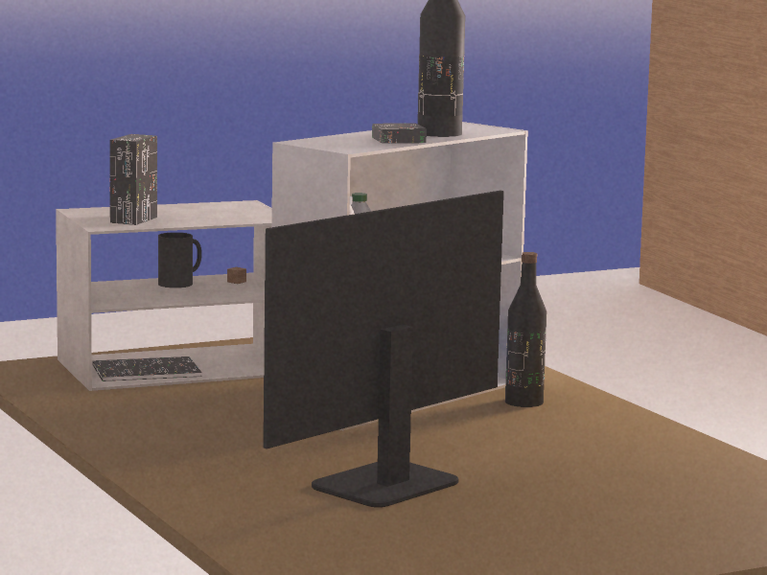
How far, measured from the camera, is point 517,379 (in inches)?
164.41

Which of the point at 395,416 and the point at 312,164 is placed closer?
the point at 395,416

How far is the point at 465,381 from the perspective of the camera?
3770mm

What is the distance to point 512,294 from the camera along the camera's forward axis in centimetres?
433.4

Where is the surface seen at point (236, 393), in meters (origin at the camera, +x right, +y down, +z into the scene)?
(-0.293, 0.211, 4.241)

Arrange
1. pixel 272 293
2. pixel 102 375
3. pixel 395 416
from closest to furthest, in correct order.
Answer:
pixel 272 293
pixel 395 416
pixel 102 375

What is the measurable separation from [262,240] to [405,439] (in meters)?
1.02

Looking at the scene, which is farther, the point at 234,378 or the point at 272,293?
the point at 234,378

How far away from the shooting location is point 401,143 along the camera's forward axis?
13.266 feet

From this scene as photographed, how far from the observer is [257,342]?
4609 mm

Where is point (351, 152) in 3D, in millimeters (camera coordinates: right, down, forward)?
(-59, -247, 3905)

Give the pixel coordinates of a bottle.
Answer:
[526,340]

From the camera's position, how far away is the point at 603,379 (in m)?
7.93

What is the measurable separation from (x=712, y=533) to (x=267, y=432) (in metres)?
0.74

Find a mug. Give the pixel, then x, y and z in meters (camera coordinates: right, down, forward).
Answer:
(176, 259), at (-0.429, -0.059, 4.419)

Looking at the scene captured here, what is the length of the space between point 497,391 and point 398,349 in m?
0.76

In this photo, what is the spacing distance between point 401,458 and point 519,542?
338mm

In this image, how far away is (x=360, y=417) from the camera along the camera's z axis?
357.8 cm

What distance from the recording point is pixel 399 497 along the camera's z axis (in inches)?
140.12
